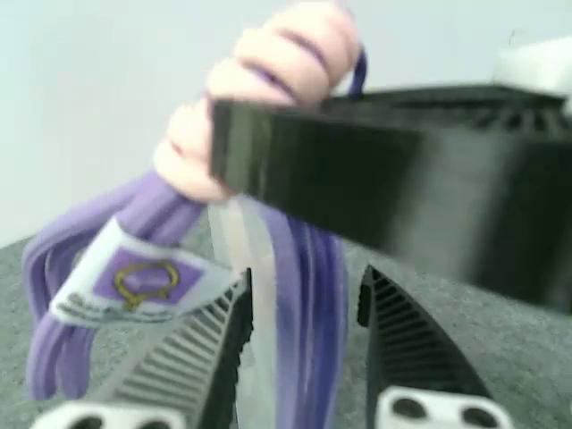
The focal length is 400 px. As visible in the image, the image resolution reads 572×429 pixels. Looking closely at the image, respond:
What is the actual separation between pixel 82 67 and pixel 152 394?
481 millimetres

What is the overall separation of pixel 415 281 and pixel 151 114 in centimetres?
39.7

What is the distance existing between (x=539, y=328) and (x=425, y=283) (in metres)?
0.099

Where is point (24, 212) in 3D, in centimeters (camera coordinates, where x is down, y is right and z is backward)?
(-0.3, -29.7, -46.3)

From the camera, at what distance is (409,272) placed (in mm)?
412

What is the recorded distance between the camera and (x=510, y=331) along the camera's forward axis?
0.345 meters

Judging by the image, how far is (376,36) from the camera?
605 mm

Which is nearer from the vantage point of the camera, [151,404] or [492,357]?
[151,404]

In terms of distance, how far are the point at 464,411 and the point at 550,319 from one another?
34.1 centimetres

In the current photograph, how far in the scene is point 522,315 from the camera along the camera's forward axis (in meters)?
0.360

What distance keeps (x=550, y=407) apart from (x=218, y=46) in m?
0.570

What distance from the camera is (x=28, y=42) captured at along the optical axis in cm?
41.5

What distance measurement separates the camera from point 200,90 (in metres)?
0.593

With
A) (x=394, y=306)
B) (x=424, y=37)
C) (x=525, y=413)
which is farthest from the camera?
(x=424, y=37)

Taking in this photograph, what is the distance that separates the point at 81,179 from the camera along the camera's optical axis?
0.502 metres

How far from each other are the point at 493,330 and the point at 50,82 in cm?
50.8

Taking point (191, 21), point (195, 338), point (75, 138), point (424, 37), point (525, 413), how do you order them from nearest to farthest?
point (195, 338) → point (525, 413) → point (75, 138) → point (191, 21) → point (424, 37)

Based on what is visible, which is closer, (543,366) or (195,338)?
(195,338)

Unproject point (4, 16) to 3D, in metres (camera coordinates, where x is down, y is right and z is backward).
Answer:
(-0.195, -0.274, -0.392)

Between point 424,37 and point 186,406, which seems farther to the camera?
point 424,37

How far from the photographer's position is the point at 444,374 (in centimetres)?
9.3

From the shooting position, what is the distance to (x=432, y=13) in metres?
0.634

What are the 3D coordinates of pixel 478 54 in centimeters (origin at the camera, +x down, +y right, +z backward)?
(-28.5, 34.5, -71.8)
